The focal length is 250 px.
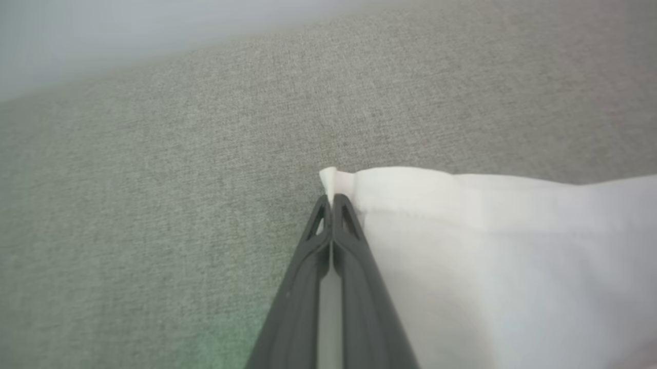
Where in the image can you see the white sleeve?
[487,246]

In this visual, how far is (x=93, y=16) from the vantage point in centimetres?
23.0

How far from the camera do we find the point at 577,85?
0.113m

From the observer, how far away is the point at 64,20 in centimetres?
22.4

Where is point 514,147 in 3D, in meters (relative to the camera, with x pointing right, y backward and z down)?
(0.079, -0.103, -0.020)

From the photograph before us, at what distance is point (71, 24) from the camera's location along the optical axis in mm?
229

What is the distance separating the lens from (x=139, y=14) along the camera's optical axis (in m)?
0.240

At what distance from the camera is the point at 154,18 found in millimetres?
246

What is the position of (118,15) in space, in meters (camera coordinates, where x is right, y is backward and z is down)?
(-0.212, -0.235, -0.180)

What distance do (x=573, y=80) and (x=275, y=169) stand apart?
150 millimetres

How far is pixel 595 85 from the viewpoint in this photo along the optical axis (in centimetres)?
11.3

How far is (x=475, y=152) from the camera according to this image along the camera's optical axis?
0.104 m
